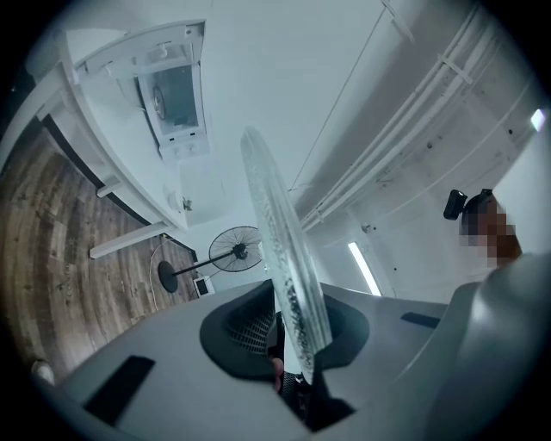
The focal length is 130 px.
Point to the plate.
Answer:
[281,250]

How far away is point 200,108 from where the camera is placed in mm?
411

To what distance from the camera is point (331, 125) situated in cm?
115.7

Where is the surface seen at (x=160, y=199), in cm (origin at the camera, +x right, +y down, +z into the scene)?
(-47.5, -7.7, 41.6)

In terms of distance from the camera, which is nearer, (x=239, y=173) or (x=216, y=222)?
(x=239, y=173)

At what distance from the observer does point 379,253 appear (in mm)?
2238

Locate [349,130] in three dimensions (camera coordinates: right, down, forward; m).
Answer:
(0.880, -1.085, 1.299)

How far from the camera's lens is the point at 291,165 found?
1.532 m

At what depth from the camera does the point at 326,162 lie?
175.7 cm

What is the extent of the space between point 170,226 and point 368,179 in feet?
6.668

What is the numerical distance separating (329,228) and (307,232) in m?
0.541

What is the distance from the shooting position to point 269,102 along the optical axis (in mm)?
741

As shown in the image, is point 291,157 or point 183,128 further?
point 291,157

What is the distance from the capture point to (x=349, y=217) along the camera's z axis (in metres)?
2.587

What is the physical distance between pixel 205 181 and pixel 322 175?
1.748 meters

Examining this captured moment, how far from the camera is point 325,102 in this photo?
34.61 inches

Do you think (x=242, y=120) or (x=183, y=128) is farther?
(x=242, y=120)

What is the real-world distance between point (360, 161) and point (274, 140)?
1156 mm

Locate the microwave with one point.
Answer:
[172, 96]
